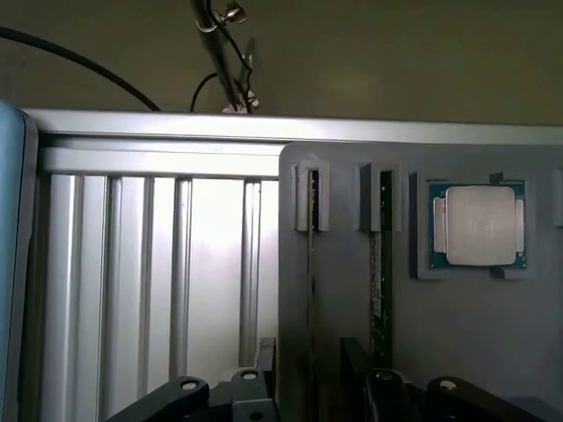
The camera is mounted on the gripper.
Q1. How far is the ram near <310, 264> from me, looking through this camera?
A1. Approximately 7.4 in

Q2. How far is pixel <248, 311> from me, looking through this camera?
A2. Approximately 7.9 in

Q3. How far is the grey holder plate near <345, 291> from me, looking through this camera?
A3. Approximately 7.5 in

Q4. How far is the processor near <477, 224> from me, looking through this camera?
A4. Approximately 7.1 in

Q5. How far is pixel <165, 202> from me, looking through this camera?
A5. Approximately 7.8 in

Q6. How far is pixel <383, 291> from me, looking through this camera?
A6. Approximately 6.9 in

